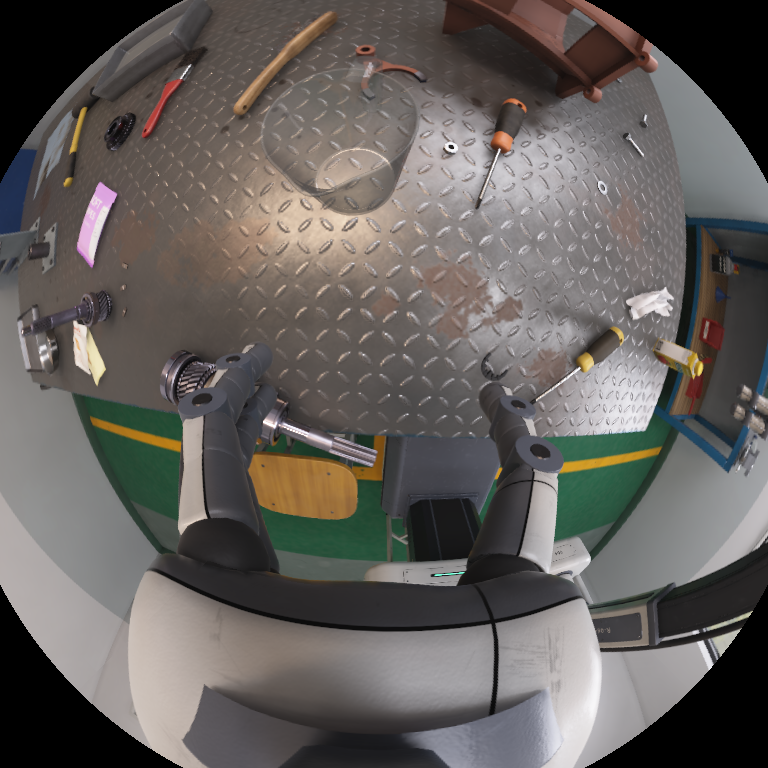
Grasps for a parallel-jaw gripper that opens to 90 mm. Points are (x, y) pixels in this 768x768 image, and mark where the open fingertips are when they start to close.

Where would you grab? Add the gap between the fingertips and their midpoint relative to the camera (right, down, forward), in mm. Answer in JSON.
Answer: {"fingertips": [[273, 57], [304, 59]], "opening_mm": 60, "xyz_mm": [-142, -487, 140]}

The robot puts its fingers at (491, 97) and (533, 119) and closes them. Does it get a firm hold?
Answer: No

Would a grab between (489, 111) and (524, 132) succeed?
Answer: Yes

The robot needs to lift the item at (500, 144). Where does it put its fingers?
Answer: [[484, 136], [514, 150]]

